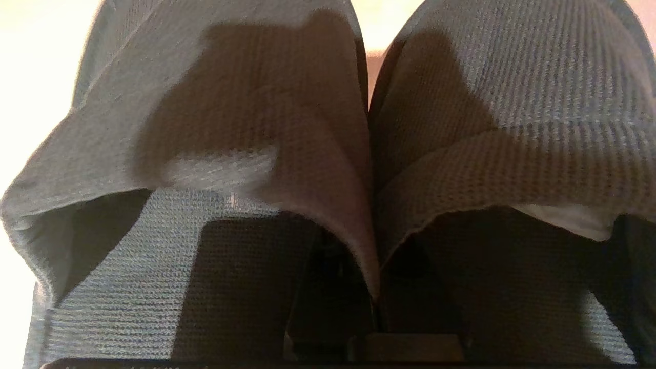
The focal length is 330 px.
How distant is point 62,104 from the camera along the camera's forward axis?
230mm

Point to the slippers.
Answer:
[267,102]
